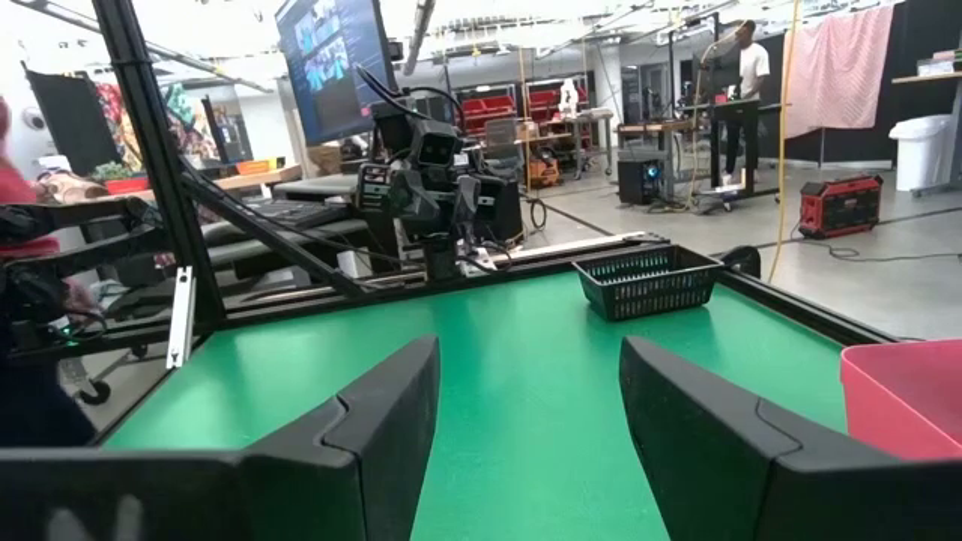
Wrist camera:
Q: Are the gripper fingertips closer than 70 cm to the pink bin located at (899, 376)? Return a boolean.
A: True
